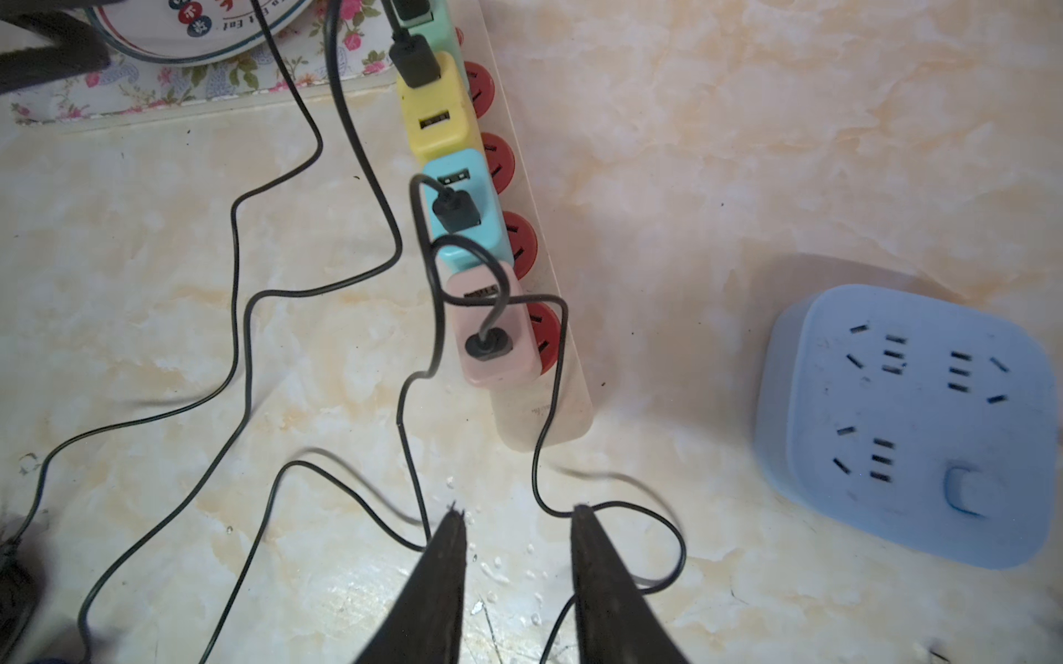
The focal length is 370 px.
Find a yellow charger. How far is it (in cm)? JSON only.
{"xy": [437, 104], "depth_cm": 15.1}
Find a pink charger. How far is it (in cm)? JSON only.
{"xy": [515, 367], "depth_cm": 12.8}
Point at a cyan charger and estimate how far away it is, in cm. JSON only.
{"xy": [459, 169], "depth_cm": 14.5}
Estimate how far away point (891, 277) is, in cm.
19.8
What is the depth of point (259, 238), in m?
0.241
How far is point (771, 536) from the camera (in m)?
0.180
